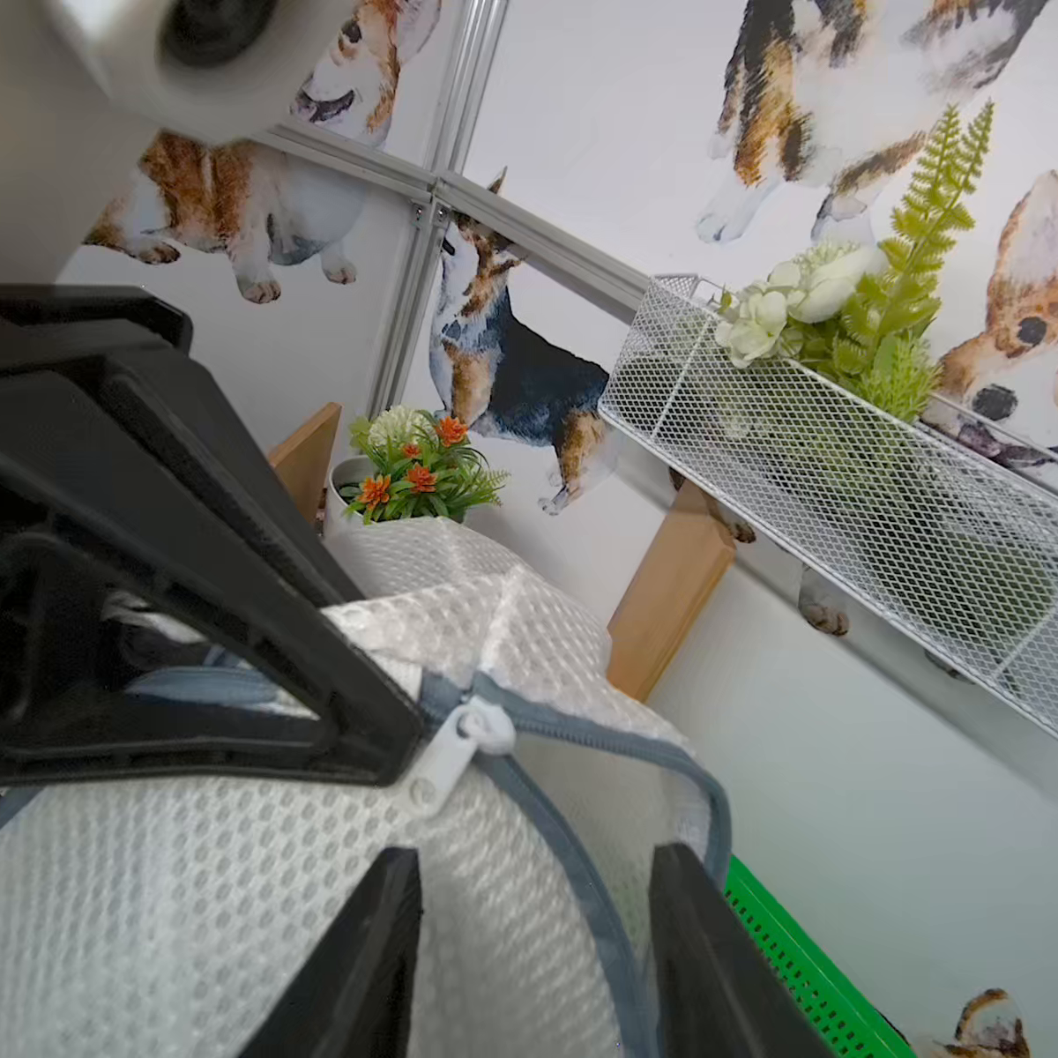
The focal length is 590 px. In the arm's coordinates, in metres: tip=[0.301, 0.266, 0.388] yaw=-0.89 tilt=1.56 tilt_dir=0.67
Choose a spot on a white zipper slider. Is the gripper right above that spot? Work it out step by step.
White zipper slider: pixel (463, 741)
Spot straight below the gripper: (509, 931)
Gap right in the image: about -0.017 m
Gap up in the image: about 0.017 m
Image right, in the arm's axes = (cos(yaw), sin(yaw)) = (cos(-0.89), sin(-0.89)) = (0.629, -0.777)
Image up, in the arm's axes = (-sin(yaw), cos(yaw)) = (0.777, 0.629)
Move = gap right * image right + gap up * image up = -0.017 * (0.629, -0.777) + 0.017 * (0.777, 0.629) = (0.003, 0.024) m
Goal = tip + move = (0.301, 0.266) + (0.003, 0.024) = (0.304, 0.290) m
Distance to move = sqrt(0.003^2 + 0.024^2) = 0.024 m
Lined up (within 0.02 m)? 0.024 >= 0.02, so no
